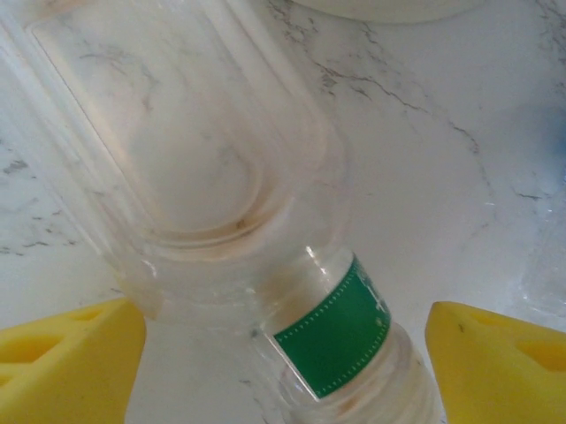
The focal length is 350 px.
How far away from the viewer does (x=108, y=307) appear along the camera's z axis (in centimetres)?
8.5

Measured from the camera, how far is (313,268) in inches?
4.89

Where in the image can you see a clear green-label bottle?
(327, 336)

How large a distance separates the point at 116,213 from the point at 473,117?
14.5 cm

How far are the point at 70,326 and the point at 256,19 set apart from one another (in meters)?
0.111

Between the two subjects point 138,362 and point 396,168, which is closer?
point 138,362

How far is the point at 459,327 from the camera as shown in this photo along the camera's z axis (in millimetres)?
78

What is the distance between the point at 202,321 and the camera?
0.376 feet

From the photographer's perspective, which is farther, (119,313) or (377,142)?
(377,142)

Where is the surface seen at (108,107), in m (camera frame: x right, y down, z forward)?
(-0.055, -0.033, 0.109)

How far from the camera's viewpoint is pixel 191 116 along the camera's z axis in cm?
11.6

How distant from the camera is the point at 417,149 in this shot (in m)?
0.138

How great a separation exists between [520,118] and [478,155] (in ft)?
0.098

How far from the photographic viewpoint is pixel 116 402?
0.270 ft

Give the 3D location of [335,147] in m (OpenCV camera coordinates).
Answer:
(0.020, -0.024, 0.129)

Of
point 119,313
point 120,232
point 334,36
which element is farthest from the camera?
point 334,36

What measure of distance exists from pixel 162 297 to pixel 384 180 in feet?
0.297

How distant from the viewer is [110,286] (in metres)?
0.108
